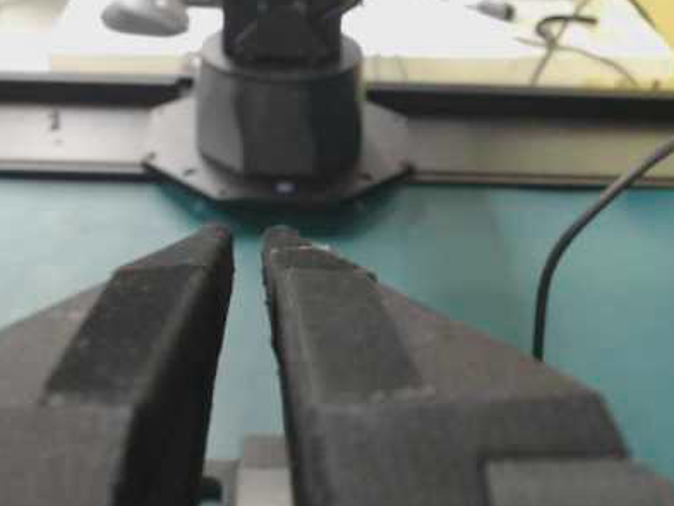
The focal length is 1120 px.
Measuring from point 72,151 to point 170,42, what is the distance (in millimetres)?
287

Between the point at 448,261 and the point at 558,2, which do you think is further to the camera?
the point at 558,2

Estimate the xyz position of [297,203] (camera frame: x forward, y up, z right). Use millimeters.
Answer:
(749, 34, -27)

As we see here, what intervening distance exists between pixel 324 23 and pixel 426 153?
0.208 meters

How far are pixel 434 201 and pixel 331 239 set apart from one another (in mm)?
98

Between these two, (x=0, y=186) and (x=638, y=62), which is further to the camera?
(x=638, y=62)

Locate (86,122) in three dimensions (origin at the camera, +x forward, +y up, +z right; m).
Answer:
(0.875, 0.104, -0.199)

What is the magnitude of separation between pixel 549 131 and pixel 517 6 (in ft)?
1.132

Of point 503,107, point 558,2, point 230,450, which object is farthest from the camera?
point 558,2

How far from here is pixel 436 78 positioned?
1082 millimetres

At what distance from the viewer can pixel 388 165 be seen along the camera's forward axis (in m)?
0.802

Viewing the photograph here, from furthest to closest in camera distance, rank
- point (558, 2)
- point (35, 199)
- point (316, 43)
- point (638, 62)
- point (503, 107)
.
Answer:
1. point (558, 2)
2. point (638, 62)
3. point (503, 107)
4. point (35, 199)
5. point (316, 43)

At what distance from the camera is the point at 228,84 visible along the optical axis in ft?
2.349

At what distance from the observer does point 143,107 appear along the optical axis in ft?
2.981

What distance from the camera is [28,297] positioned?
66.1cm

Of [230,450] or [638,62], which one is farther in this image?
[638,62]

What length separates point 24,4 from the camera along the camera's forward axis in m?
3.038

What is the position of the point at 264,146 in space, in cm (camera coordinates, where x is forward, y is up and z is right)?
(73.5, 7.0, -4.8)

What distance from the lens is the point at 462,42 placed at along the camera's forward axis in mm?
1108

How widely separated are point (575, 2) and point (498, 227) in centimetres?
55.9

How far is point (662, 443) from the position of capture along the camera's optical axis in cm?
60.3

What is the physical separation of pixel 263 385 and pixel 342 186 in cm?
19.5

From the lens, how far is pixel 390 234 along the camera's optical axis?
0.759 m
